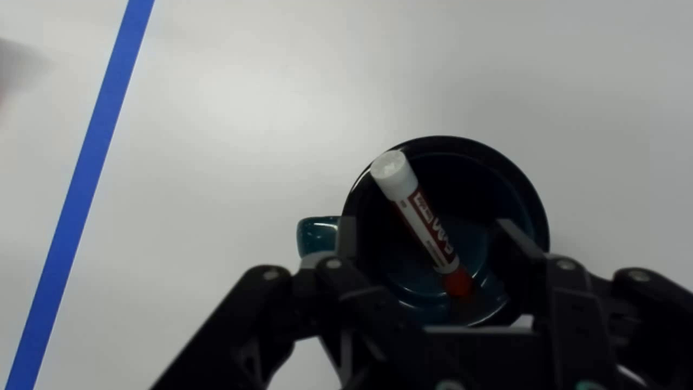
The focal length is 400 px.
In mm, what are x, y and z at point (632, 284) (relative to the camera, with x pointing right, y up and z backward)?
(80, -25, -112)

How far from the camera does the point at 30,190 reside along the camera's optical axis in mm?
332

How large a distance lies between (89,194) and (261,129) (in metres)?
0.15

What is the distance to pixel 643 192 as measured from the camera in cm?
27.3

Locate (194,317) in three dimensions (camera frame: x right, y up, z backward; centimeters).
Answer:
(-11.8, -9.2, -30.3)

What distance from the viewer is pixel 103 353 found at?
1.013ft

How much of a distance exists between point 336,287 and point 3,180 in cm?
36.9

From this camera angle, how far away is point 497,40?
0.30 meters

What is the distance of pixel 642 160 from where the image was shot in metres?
0.28

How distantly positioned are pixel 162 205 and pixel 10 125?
159mm

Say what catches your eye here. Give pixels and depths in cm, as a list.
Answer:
- white table [243,163]: 31.0 cm
- blue border tape [90,163]: 32.7 cm
- marker [419,216]: 20.3 cm

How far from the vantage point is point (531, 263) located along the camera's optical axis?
129 mm

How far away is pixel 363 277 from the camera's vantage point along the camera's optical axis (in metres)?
0.12

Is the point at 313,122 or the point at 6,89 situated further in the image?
the point at 6,89

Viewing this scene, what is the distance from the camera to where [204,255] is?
1.005ft

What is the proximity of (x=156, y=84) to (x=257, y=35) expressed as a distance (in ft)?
0.31

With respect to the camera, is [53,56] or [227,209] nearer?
[227,209]
